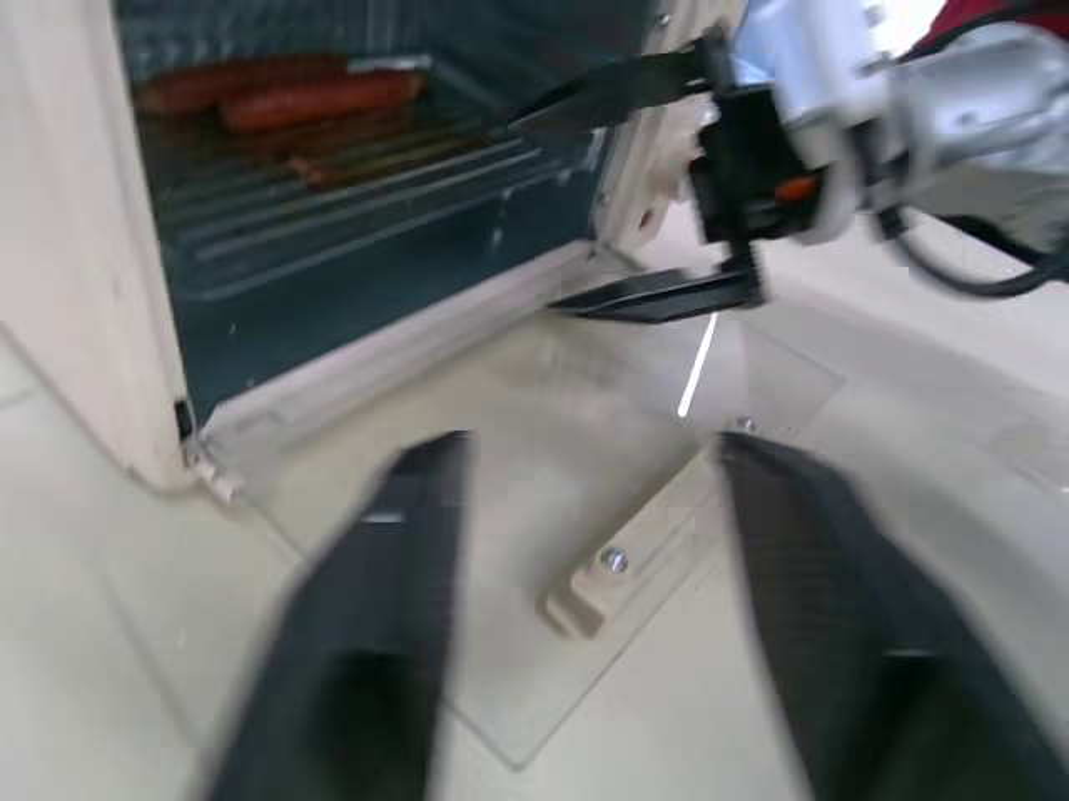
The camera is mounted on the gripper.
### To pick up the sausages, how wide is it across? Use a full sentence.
The width across the sausages works out to 2.1 cm.

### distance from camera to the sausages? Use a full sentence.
As far as I can tell, the sausages are 32.1 cm from the camera.

